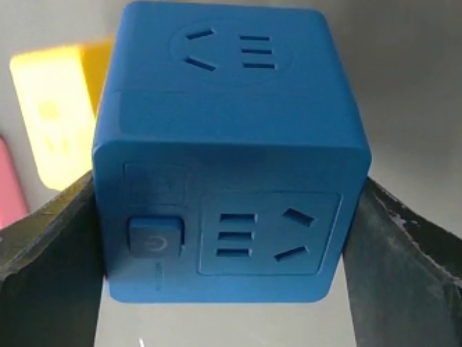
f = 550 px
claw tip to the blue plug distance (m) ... 0.043
